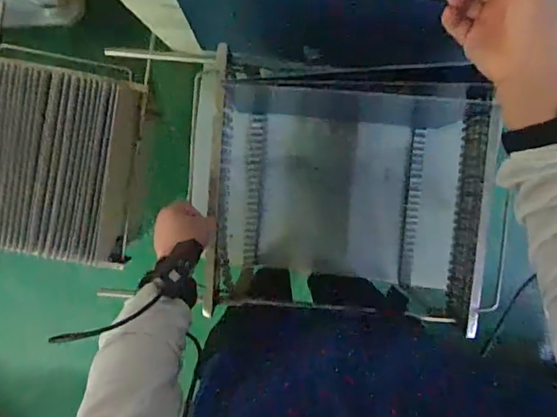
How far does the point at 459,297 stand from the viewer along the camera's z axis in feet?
2.507

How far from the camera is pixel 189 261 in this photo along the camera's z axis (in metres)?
0.544

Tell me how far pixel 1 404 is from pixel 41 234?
75.1 cm

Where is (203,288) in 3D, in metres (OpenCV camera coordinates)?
(-0.118, 0.125, 0.735)

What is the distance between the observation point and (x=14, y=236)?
1.163m

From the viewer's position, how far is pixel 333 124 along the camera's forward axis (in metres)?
0.986

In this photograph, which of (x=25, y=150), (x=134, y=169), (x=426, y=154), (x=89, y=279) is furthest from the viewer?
(x=89, y=279)

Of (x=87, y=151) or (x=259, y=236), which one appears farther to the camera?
(x=87, y=151)

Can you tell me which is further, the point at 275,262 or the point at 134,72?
the point at 134,72

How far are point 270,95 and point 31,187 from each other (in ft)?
2.117

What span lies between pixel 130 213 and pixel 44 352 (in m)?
0.666

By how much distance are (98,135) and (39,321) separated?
0.772m

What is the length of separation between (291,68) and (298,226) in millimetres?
323

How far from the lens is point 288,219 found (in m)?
1.003

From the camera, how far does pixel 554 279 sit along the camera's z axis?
420 mm

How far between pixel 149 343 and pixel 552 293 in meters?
0.390

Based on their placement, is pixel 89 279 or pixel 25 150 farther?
pixel 89 279

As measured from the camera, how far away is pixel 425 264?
0.965m

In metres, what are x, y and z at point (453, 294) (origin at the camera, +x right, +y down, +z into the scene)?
(0.289, 0.143, 0.781)

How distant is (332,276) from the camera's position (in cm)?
100.1

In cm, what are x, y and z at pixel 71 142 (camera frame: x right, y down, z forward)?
(-50.5, -16.3, 115.4)

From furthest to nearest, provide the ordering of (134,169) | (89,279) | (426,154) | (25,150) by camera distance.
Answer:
1. (89,279)
2. (134,169)
3. (25,150)
4. (426,154)

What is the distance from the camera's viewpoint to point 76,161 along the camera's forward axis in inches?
45.82
